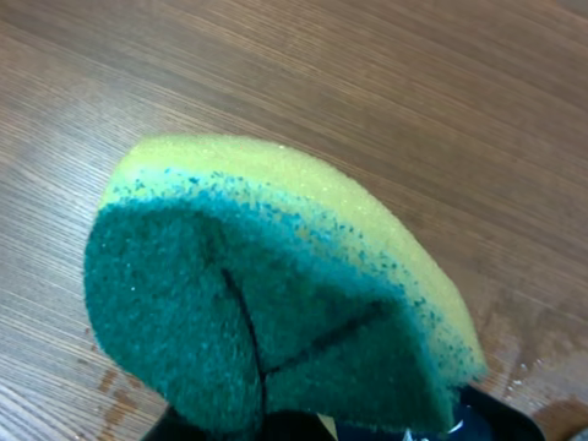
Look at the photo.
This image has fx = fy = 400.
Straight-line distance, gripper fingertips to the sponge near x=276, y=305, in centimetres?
4.3

